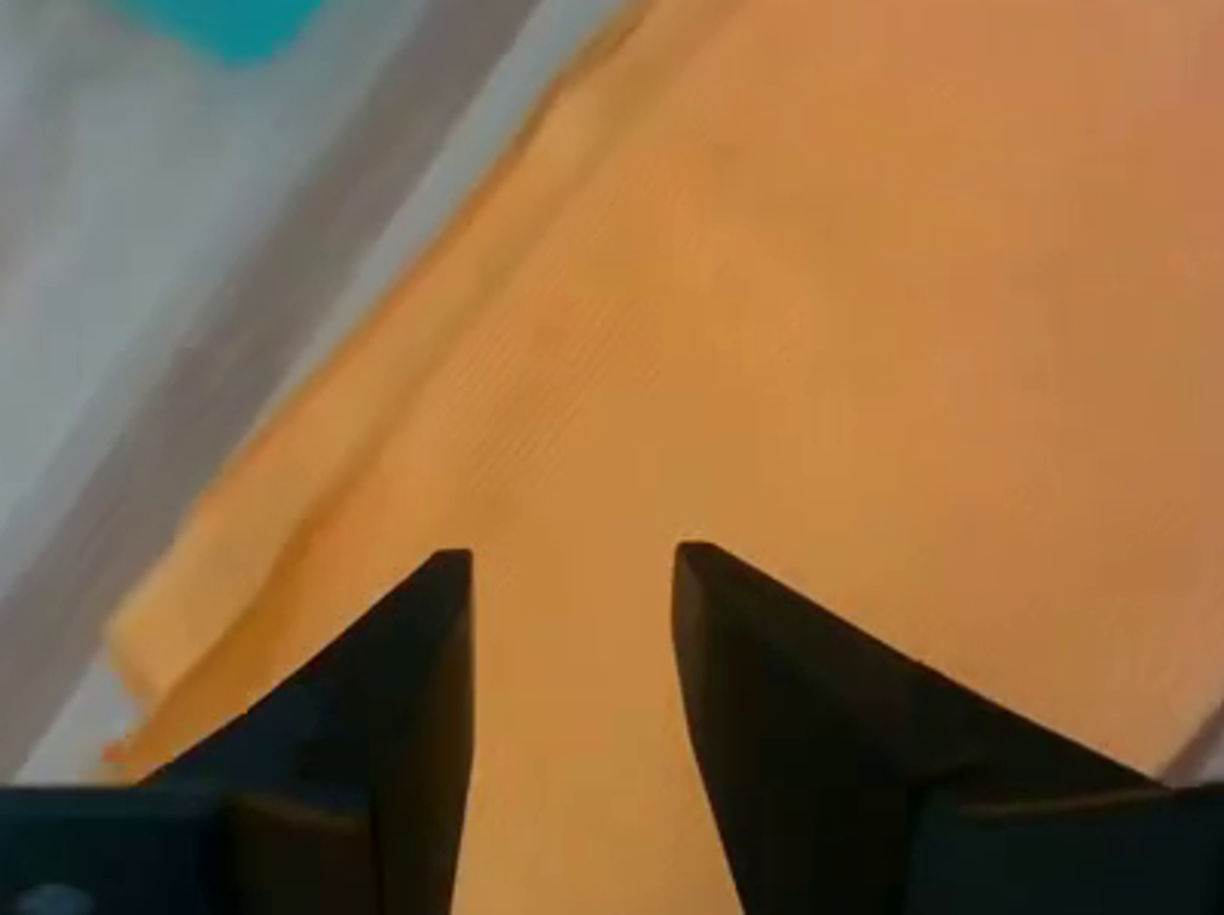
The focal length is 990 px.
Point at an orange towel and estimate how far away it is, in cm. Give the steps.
Location: (926, 300)
Opposite edges: (549, 102), (1213, 710)
Apparent span = √((1213 - 549)² + (710 - 102)²) = 900 px
Physical span ≈ 16.3 cm
Distance from the camera = focal length × physical span / apparent span = 990 × 16.3 / 900 = 17.9 cm
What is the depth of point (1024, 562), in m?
0.163
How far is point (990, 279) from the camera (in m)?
0.175
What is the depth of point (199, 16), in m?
0.247
